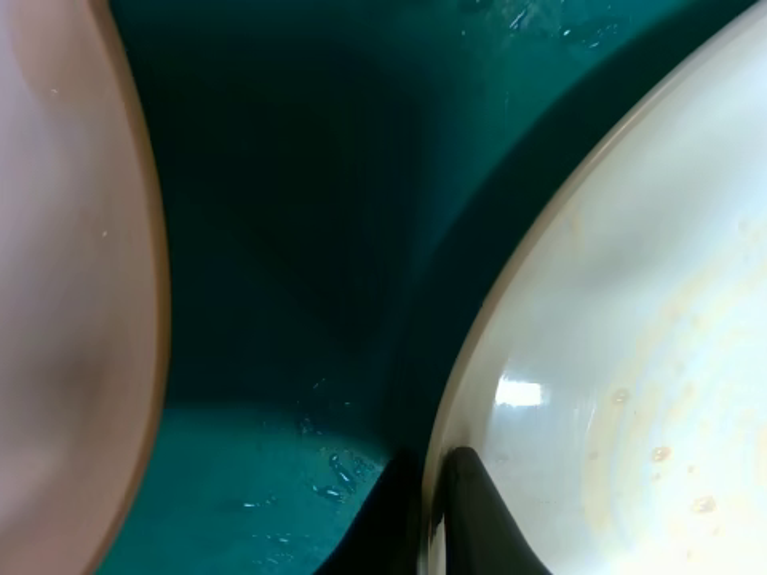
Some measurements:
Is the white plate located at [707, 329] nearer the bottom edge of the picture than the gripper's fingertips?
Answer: no
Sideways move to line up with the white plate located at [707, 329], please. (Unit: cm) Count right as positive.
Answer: 5.1
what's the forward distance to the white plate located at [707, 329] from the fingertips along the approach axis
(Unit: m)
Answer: 0.011
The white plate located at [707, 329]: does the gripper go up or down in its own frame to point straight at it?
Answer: up
